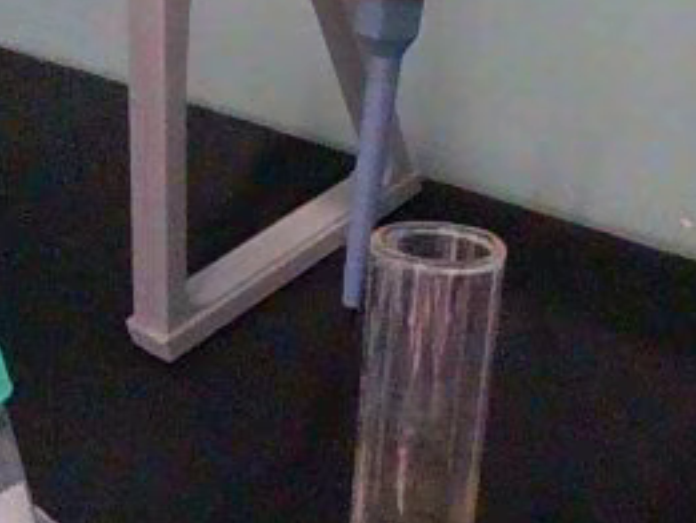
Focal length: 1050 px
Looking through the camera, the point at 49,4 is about 71.6 centimetres away.
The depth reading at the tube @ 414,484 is 15.0 centimetres.
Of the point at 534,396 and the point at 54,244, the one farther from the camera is the point at 54,244.
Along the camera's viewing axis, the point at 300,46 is 56.1 centimetres out.
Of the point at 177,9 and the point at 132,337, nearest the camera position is the point at 177,9.
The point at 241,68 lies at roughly 60.2 centimetres from the camera.
